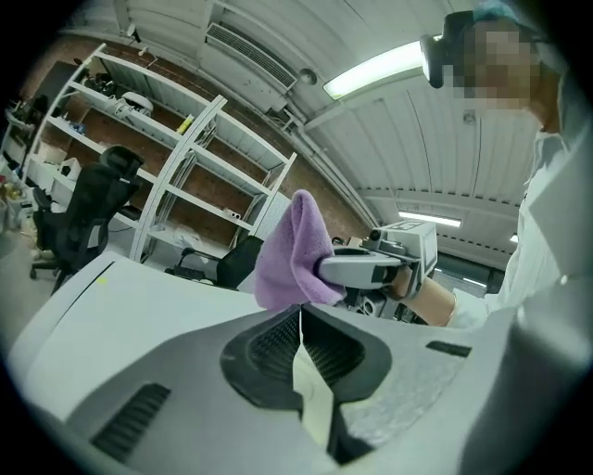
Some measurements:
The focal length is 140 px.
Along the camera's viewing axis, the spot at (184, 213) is 154.5 cm out.
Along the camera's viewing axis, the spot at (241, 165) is 183.4 cm out.
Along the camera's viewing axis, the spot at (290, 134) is 191.8 cm out.
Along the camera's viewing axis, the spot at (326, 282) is 13.9 cm out.
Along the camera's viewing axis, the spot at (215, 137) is 151.8 cm out.
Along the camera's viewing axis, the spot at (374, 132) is 158.3 cm out.
